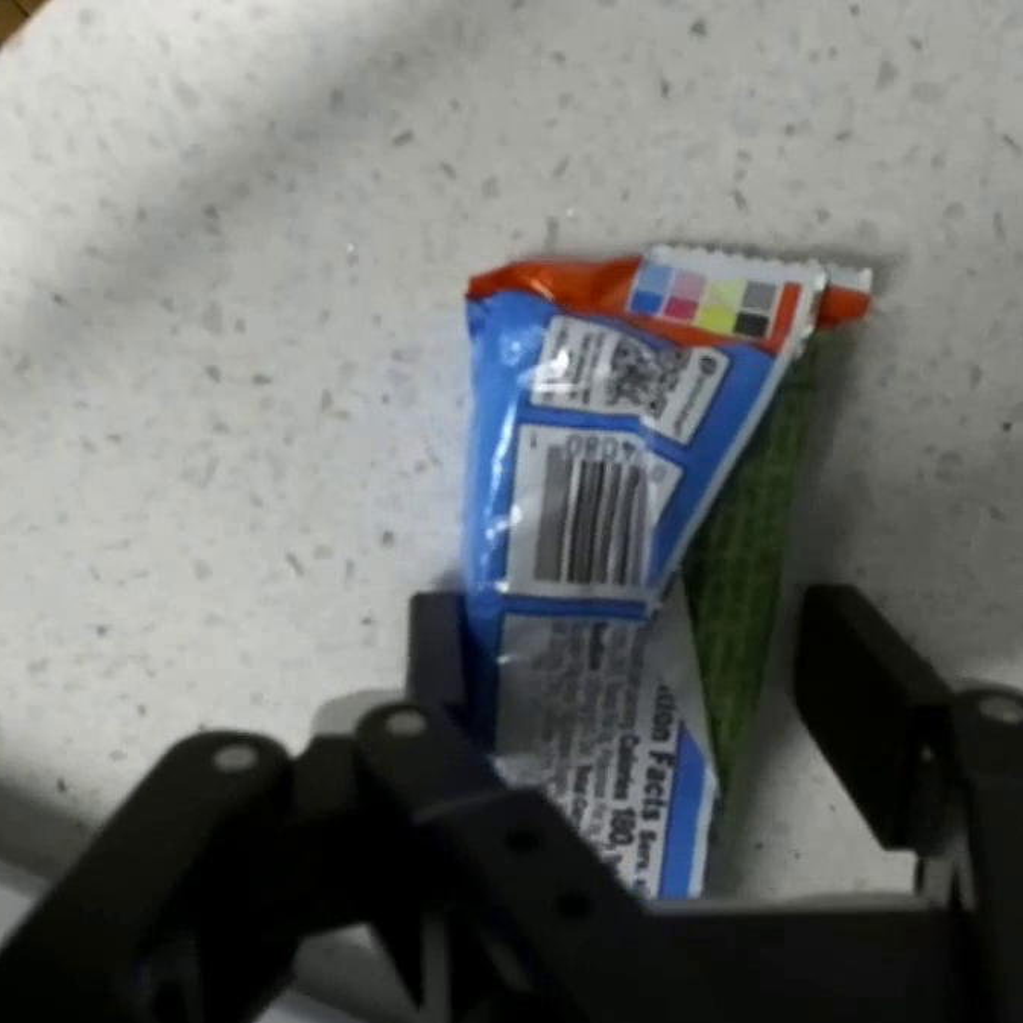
Prompt: Estimate the white barcode label @ 592,476's real width, not how big it looks in the image. Measure in cm. Leave out the unit.
Response: 2

Prompt: Could you estimate how far the white barcode label @ 592,476 is from the camera in cm? Leave out the unit.
Response: 15

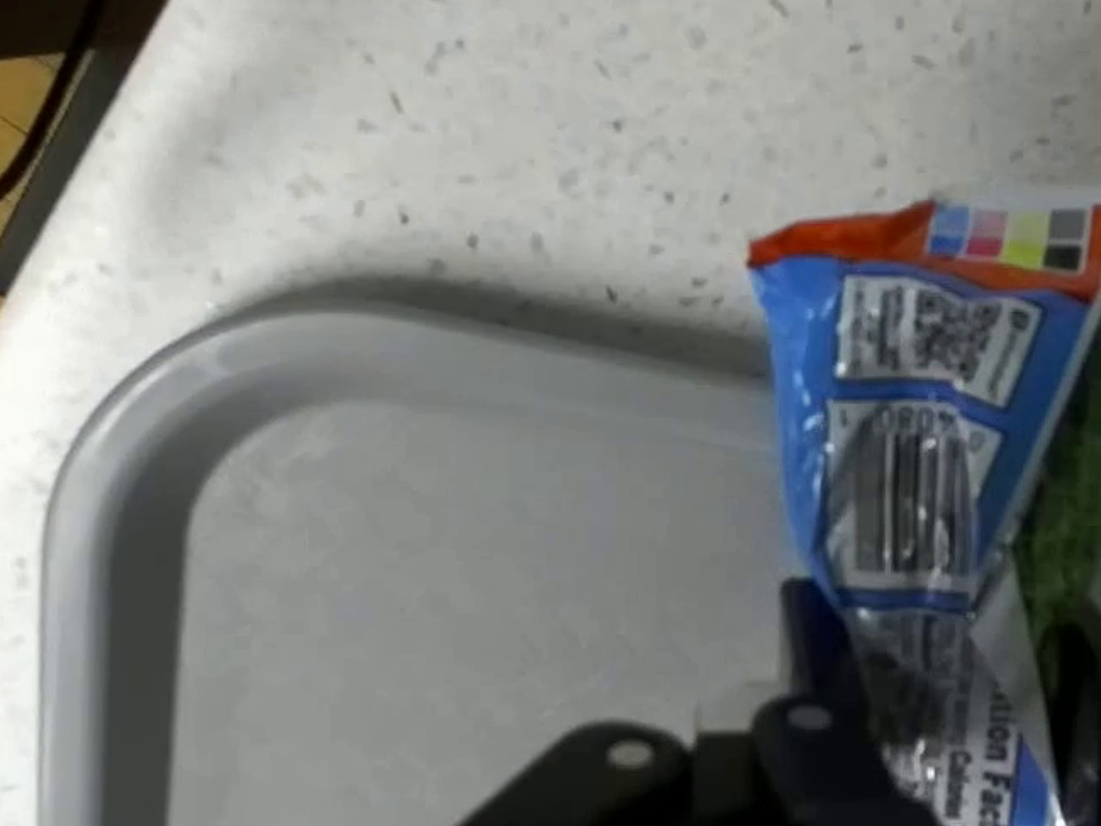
Prompt: Could you estimate how far the grey tray @ 421,550 is from the camera in cm? Leave out the unit.
Response: 24

